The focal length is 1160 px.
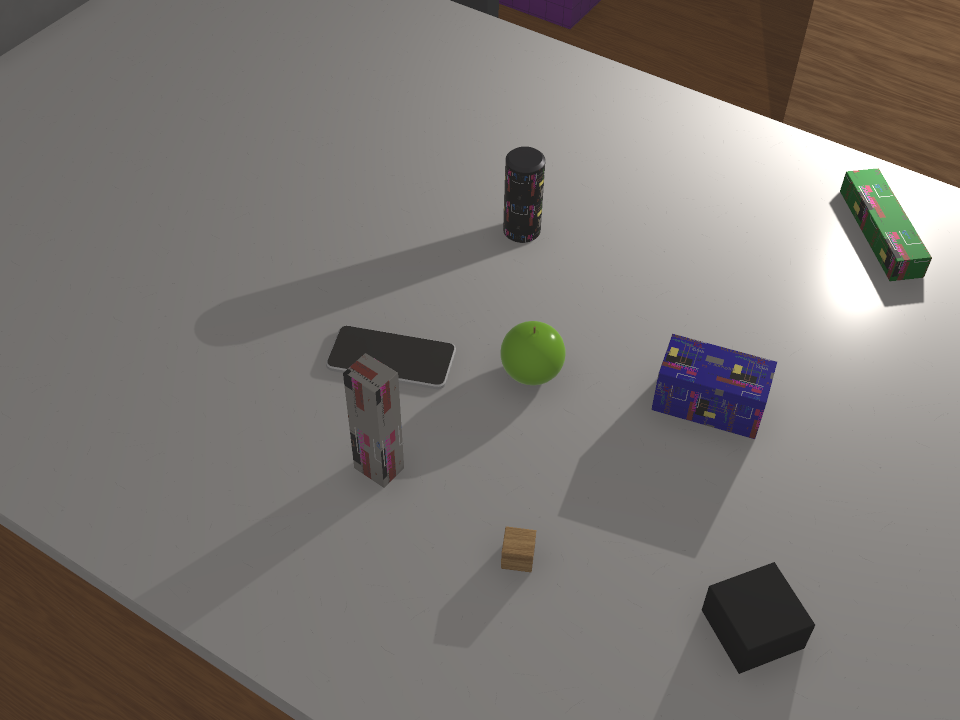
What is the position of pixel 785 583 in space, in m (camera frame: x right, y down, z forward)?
(0.319, 0.234, 1.218)

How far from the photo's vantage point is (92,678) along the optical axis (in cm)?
213.2

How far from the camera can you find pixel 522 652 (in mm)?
1220

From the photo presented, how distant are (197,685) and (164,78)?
1.076 m

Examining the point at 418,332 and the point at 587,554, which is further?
the point at 418,332

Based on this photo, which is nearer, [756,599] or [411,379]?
[756,599]

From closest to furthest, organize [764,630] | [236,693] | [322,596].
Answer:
[764,630]
[322,596]
[236,693]

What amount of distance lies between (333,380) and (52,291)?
41.7cm

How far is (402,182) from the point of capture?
67.40 inches

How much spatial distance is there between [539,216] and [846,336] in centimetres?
43.8

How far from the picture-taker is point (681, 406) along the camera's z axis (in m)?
1.411

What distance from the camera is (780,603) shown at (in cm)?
120.2

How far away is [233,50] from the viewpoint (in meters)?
1.926

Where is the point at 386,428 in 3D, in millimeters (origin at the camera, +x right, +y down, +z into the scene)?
(-103, 76, 1284)

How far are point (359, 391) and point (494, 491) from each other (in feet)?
0.714

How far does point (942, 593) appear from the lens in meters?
1.272

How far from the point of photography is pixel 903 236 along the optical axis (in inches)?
62.62

